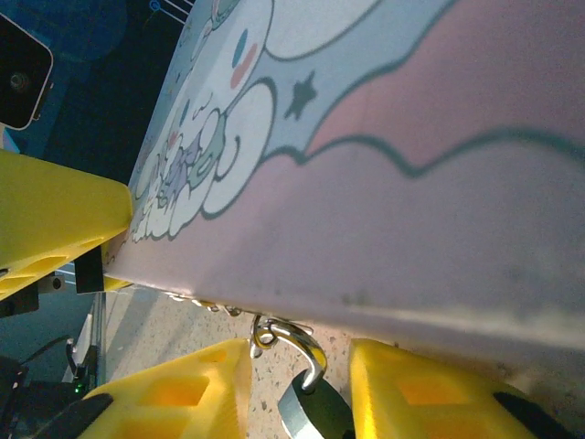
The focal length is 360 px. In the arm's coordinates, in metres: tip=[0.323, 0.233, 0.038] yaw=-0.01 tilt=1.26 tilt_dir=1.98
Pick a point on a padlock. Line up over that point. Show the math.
Padlock: pixel (311, 412)
Going straight down, the gripper lands at: (308, 357)
Offset right in the picture ≈ -0.006 m
Offset up in the picture ≈ -0.012 m
Picture right, in the arm's axes = (cos(yaw), sin(yaw)) = (cos(-0.01), sin(-0.01)) = (1.000, -0.010)
Picture up, in the arm's axes = (-sin(yaw), cos(yaw)) = (0.010, 1.000)
Move = offset right · picture right + offset up · picture up = -0.006 · (1.000, -0.010) + (-0.012) · (0.010, 1.000) = (-0.006, -0.012) m
Target = tip + move = (0.323, 0.233) + (-0.006, -0.012) = (0.317, 0.221) m
Distance to move = √((-0.006)² + (-0.012)²) = 0.013 m
Lined up before moving (within 0.02 m)? 0.013 < 0.02, so yes
